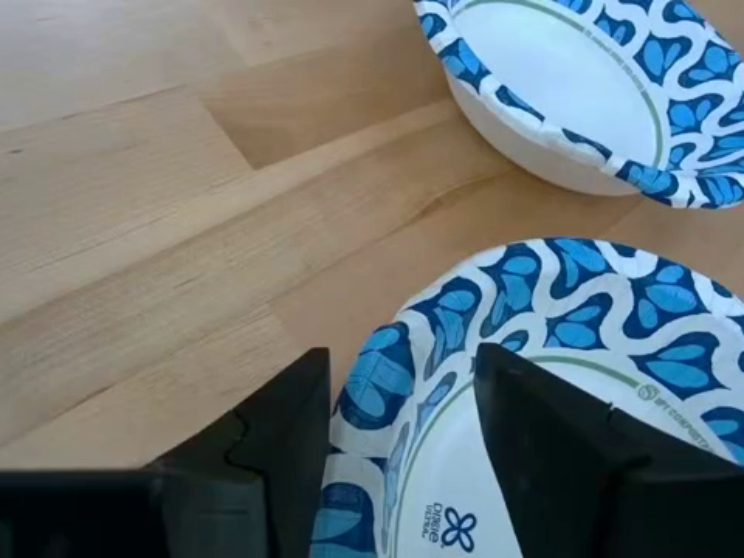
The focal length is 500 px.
### How far does the TCP still need to travel forward to reach the level of the bowl at column 603, row 87? (in millimetres)
Approximately 190 millimeters.

### You're trying to reach the bowl at column 603, row 87. Move left or right?
Right, I think.

